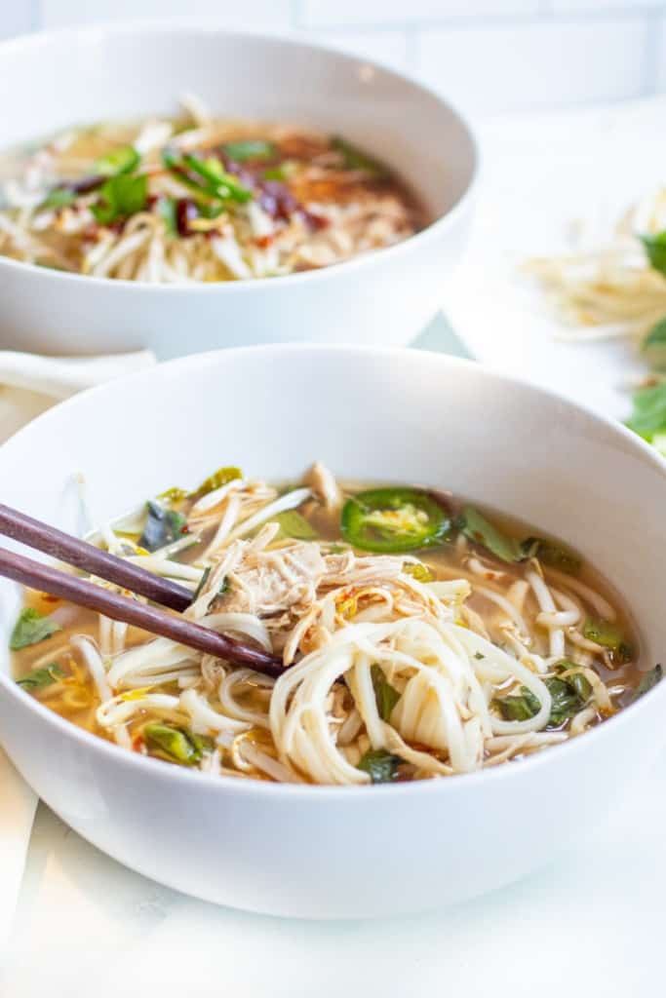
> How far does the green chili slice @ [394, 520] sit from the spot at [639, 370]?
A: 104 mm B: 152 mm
B
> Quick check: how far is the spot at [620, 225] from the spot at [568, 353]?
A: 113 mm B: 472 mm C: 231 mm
A
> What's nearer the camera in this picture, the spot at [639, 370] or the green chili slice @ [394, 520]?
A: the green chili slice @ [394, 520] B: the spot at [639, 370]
A
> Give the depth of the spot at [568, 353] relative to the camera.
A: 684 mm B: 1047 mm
A
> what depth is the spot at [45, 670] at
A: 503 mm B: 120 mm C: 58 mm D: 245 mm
A
